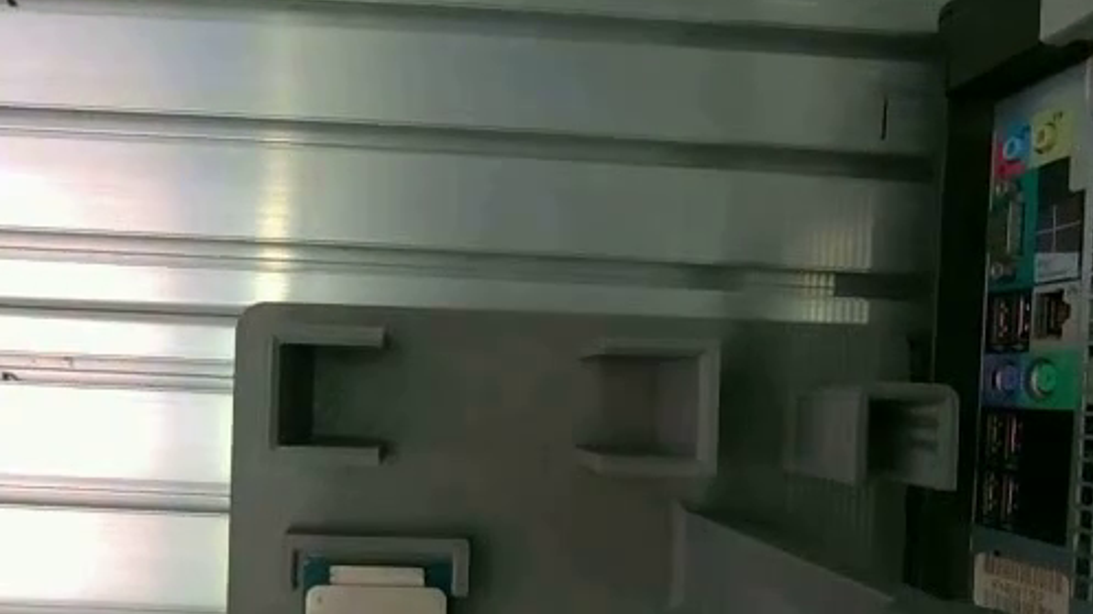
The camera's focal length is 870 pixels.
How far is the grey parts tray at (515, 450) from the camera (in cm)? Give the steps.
Physical size ≈ 13.9 cm
Edges: (231, 545), (669, 561)
Apparent size = sqrt((669 - 231)^2 + (561 - 545)^2) = 438 px
Depth = focal length * physical size / apparent size = 870 * 13.9 / 438 = 27.6 cm
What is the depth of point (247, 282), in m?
0.28
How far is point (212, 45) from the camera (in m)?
0.28
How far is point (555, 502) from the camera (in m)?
0.28
